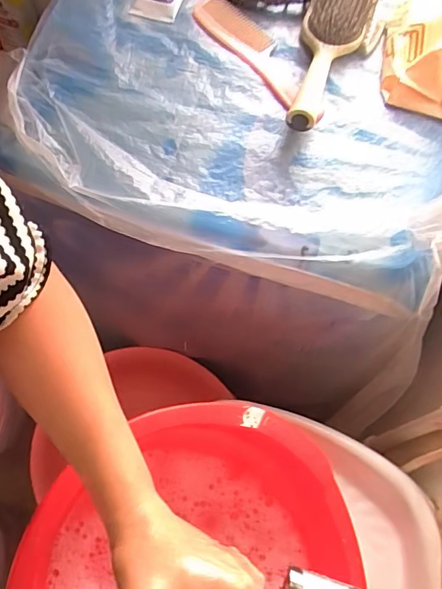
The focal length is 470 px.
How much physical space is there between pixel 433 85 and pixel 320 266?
0.732ft

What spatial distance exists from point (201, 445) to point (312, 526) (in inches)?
5.81

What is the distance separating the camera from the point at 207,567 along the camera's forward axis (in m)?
0.268

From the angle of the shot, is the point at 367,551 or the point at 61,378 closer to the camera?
the point at 61,378

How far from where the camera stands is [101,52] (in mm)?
560

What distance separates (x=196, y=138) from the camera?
53.9cm

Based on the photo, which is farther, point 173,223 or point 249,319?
point 249,319

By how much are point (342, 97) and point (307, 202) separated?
0.420ft

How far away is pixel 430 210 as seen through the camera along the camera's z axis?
0.461 m

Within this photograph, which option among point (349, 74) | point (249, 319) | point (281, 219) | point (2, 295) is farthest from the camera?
point (249, 319)

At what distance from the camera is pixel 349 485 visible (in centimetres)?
59.6

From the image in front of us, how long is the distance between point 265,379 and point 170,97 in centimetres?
46.8

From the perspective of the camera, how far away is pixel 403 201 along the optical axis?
0.529m

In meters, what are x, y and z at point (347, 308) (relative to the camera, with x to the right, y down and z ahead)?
(0.136, 0.017, 0.555)

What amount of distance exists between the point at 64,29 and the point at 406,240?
46.5cm

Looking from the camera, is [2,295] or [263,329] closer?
[2,295]

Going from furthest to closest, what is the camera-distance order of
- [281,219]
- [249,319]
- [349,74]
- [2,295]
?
[249,319]
[349,74]
[281,219]
[2,295]

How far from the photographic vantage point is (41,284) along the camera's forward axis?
323mm

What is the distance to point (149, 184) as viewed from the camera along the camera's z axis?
516 millimetres

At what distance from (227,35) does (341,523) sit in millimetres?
560

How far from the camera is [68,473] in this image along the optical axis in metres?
0.403

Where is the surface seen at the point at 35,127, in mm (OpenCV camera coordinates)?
(-217, -194, 531)

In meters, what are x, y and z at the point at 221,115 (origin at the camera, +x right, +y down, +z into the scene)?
(-0.004, -0.199, 0.546)
